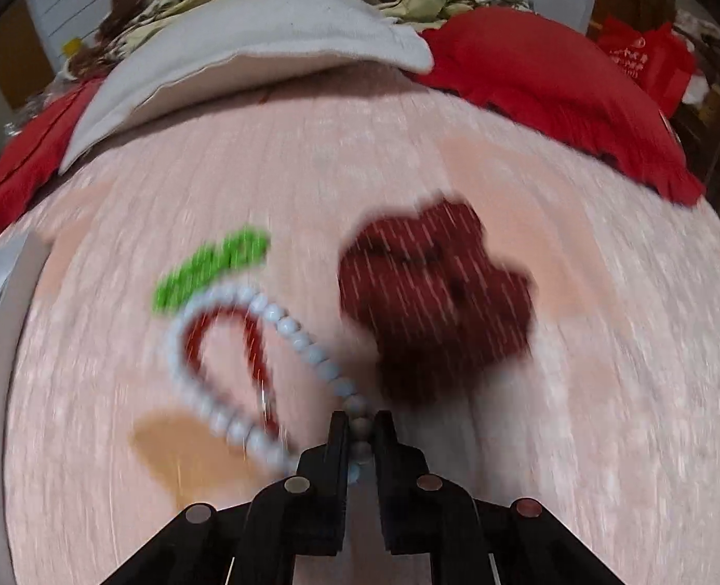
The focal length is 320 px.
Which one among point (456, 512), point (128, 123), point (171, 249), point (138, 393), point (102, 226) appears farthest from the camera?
point (128, 123)

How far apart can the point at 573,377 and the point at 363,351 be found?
0.105 m

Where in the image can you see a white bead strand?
[294,331]

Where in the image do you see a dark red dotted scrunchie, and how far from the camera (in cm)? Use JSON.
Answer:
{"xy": [434, 305], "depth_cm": 11.9}

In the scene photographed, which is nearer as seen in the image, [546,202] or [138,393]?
[138,393]

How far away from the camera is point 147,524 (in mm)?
95

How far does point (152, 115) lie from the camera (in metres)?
0.256

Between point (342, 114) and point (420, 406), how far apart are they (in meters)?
0.235

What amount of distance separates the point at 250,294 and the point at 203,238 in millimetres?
57

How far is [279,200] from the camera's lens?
189 mm

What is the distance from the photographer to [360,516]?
0.103 m

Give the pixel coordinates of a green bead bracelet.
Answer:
(213, 271)

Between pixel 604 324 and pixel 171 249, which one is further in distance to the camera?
pixel 171 249

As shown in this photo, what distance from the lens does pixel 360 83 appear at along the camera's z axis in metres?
0.274

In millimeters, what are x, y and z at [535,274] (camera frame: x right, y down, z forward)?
(96, -13, 158)

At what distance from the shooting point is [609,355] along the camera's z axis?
13.3 centimetres

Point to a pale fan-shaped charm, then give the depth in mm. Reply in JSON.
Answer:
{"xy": [180, 450], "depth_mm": 116}

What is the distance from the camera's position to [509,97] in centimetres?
24.5

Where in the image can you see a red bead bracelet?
[200,336]

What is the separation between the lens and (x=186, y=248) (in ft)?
0.572

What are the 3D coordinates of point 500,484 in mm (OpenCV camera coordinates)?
(60, 77, 106)

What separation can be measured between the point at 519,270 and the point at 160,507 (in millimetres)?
195
